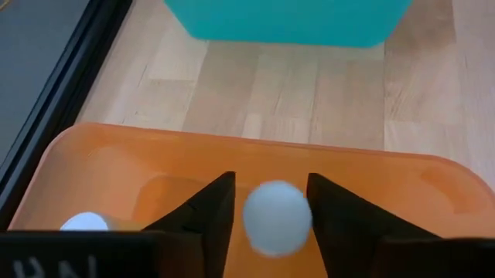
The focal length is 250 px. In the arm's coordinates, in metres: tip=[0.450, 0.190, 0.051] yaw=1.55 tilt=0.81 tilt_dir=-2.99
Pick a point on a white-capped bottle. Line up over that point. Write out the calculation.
White-capped bottle: at (277, 217)
Going straight down, the gripper lands at: (272, 185)
Error right in the image ≈ 0.002 m
Error up in the image ≈ -0.016 m
Image right, in the arm's axes = (cos(yaw), sin(yaw)) = (cos(1.55), sin(1.55)) = (0.021, 1.000)
Image up, in the arm's axes = (-sin(yaw), cos(yaw)) = (-1.000, 0.021)
Move = error right × image right + error up × image up = 0.002 × (0.021, 1.000) + (-0.016) × (-1.000, 0.021) = (0.016, 0.002) m
Target = tip + move = (0.450, 0.190) + (0.016, 0.002) = (0.466, 0.192) m
Length of the move = √(0.016² + 0.002²) = 0.016 m
Lined up to begin with (within 0.02 m)? 0.016 < 0.02, so yes
